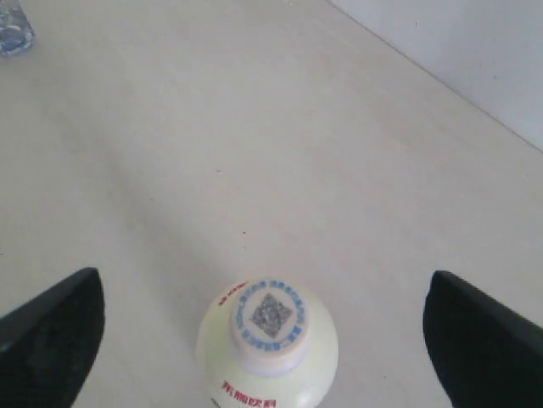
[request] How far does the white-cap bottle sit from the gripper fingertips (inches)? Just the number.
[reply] 1.2
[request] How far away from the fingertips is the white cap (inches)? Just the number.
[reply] 1.2
